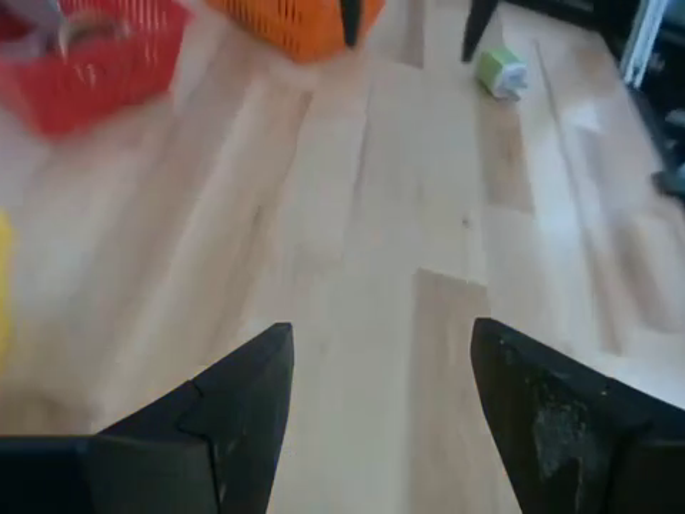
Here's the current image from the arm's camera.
How far does the point at 417,323 lie from the point of view of this shot?
Answer: 253 mm
From the camera's point of view, which is nearer: the point at 457,157 or the point at 585,319?
Answer: the point at 585,319
What's the distance from my viewpoint to the point at 474,413?
Answer: 229 mm
Estimate the camera's range to the point at 249,381.
Answer: 73 mm
